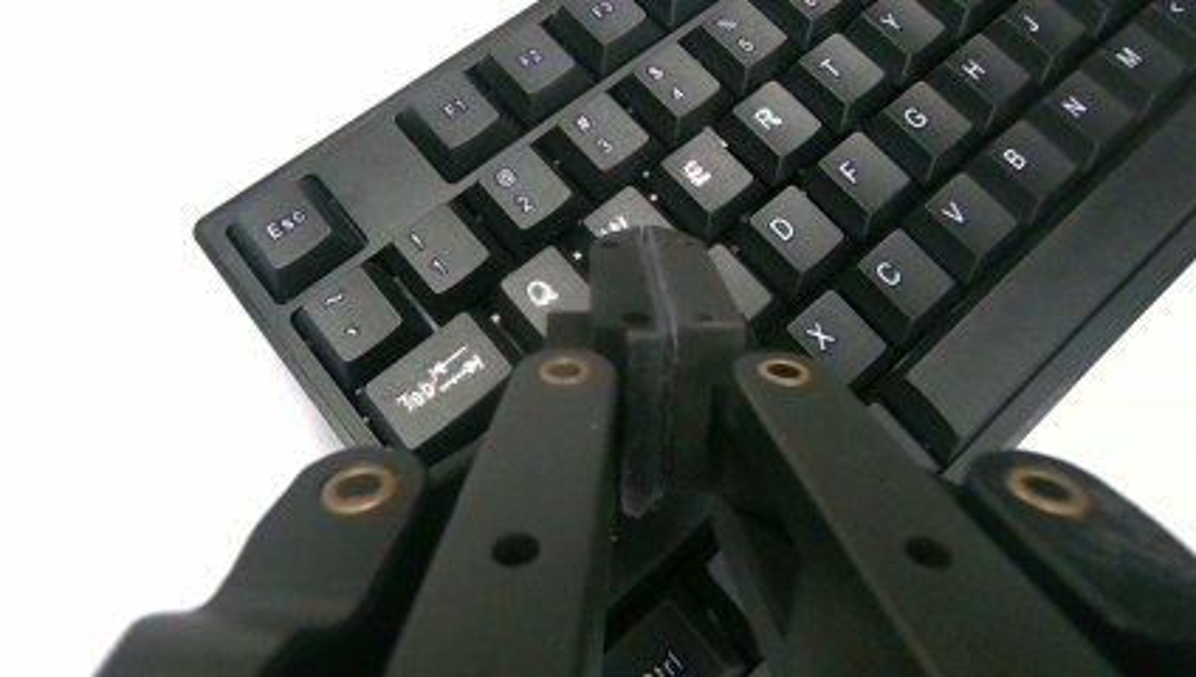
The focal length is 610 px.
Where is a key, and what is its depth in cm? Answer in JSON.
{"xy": [297, 241], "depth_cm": 10.8}
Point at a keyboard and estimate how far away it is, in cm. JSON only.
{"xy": [923, 176], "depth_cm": 11.7}
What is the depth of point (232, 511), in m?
0.113
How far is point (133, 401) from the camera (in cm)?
11.8
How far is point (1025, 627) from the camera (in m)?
0.044
